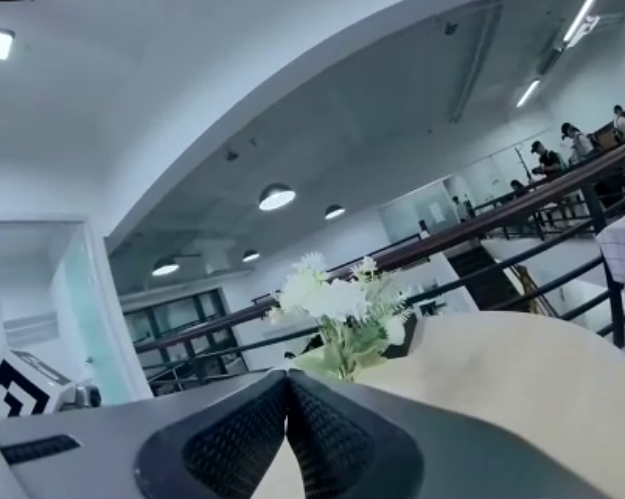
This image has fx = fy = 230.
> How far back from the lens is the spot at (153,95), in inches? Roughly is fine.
60
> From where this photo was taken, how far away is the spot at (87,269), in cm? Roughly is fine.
163
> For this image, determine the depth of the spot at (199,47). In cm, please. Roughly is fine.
132
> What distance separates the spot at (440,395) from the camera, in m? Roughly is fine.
0.36
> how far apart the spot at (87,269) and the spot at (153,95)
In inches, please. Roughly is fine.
67
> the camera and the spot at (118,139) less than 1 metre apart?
no
